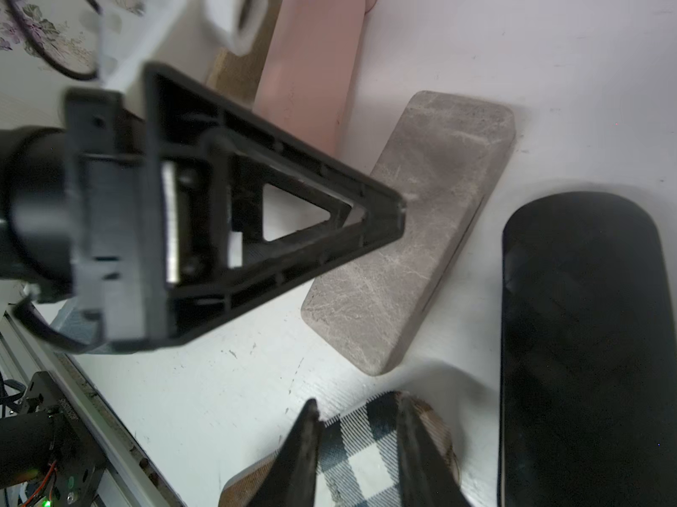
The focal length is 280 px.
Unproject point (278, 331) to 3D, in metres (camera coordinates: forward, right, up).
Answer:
(0.228, -0.047, -0.058)

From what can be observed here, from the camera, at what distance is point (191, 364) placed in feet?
0.868

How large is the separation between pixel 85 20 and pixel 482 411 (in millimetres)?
782

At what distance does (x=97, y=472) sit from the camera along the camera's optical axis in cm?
28.6

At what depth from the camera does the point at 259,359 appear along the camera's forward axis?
231 millimetres

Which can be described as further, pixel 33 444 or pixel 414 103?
pixel 33 444

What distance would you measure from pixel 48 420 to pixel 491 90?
20.51 inches

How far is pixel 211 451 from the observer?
233 mm

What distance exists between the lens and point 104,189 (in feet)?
0.270

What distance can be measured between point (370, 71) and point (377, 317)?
7.79 inches

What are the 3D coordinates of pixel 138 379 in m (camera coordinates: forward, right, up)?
(0.294, -0.200, -0.118)

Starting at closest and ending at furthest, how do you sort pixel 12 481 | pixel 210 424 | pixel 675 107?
pixel 675 107
pixel 210 424
pixel 12 481

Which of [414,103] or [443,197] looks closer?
[443,197]

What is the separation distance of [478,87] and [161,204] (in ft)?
0.698

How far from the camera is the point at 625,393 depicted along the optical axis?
0.104 meters

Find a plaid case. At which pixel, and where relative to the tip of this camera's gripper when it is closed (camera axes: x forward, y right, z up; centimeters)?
[365, 442], offset (4.5, 0.9, -3.7)

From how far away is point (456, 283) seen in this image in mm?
175

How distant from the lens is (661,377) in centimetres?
10.3
